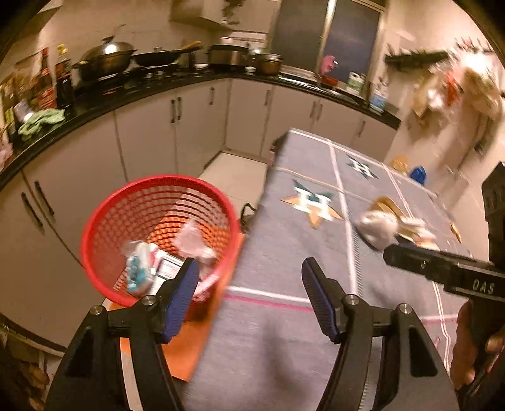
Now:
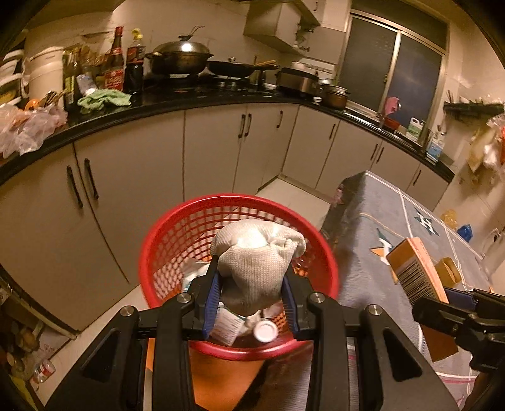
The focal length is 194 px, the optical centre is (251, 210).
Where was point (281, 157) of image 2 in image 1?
[221, 132]
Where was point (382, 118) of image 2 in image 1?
[320, 77]
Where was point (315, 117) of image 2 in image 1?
[248, 87]
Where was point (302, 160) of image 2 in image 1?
[242, 130]
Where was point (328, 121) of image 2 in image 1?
[262, 89]
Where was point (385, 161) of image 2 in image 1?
[326, 117]
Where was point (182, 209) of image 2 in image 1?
[109, 201]
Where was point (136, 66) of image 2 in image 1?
[65, 81]
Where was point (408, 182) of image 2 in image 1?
[352, 134]
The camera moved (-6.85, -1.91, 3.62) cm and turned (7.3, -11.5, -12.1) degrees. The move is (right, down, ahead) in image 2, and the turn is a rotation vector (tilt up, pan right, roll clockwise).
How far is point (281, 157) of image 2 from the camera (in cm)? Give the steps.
In image 1: (221, 132)
Lens distortion: too large to triangulate
Depth by eye ≈ 160.1 cm
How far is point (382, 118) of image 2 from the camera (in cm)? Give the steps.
In image 1: (320, 77)
Lens distortion: too large to triangulate
Depth by eye ≈ 133.1 cm
